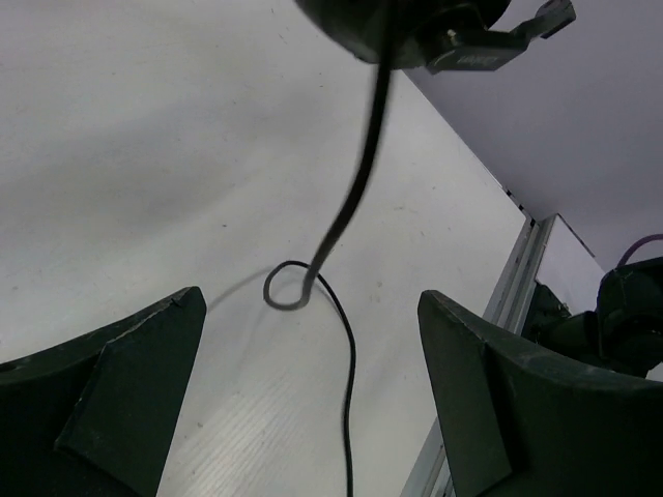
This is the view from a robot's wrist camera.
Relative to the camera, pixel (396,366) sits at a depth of 0.329 metres.
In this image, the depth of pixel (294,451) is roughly 0.251 metres.
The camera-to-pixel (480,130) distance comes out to 0.637 metres.
